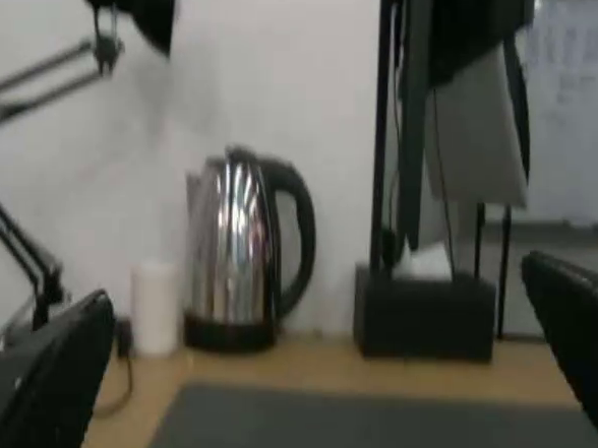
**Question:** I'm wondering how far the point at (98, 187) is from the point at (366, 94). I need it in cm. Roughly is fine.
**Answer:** roughly 46 cm

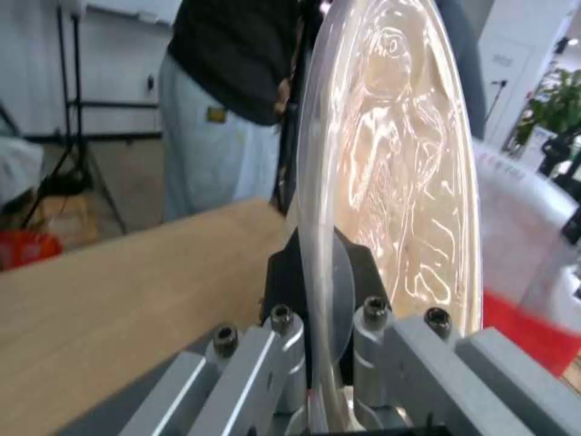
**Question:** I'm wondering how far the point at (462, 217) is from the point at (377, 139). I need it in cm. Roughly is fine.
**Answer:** roughly 6 cm

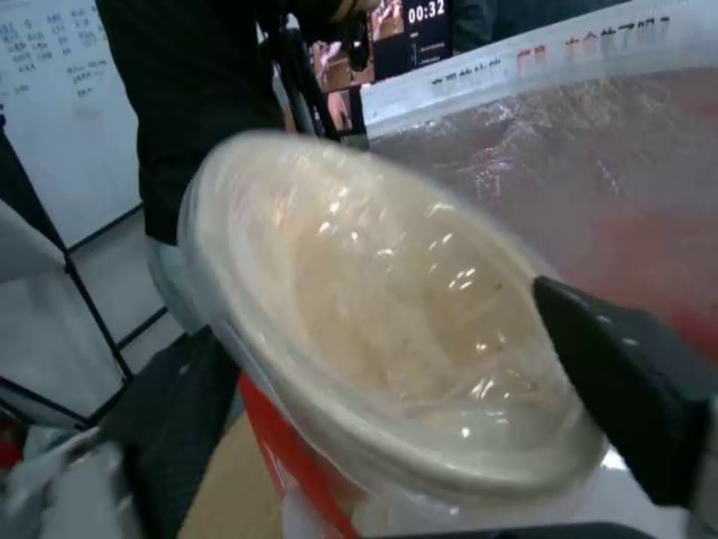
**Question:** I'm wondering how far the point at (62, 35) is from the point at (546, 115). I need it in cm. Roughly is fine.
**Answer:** roughly 205 cm

